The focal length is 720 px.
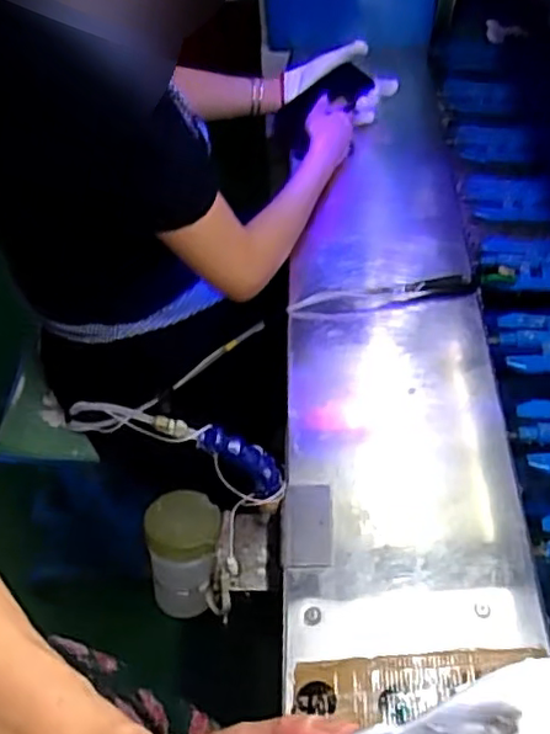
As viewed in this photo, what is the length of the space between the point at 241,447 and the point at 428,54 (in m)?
0.943

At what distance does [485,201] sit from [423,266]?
20.4 centimetres

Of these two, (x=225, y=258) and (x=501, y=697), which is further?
(x=225, y=258)

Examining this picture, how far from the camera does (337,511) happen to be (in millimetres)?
696

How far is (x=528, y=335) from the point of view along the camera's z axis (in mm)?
872

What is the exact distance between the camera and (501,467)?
2.348ft

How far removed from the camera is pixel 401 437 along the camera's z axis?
2.474 feet

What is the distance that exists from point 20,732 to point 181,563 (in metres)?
0.392

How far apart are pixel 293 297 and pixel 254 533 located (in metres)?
0.290

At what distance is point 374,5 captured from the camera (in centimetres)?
126.7

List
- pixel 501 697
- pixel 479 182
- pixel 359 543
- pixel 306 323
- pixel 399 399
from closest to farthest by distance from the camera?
pixel 501 697, pixel 359 543, pixel 399 399, pixel 306 323, pixel 479 182

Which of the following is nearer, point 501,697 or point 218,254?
point 501,697

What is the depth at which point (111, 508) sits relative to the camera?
4.110 ft

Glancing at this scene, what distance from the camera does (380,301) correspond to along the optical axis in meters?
0.868

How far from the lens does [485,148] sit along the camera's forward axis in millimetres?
1124

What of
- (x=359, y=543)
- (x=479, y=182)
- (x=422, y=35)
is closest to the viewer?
(x=359, y=543)

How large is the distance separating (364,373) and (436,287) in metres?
0.155

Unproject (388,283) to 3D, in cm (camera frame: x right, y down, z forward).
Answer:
(14.2, -10.3, 87.7)

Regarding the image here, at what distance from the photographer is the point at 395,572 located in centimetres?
66.0

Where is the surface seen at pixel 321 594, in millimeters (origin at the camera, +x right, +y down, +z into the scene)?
(44, 208, 652)

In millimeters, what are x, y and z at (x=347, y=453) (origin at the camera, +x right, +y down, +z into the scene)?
(78, 91, 748)

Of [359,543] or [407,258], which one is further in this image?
[407,258]

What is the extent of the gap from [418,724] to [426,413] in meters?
0.548
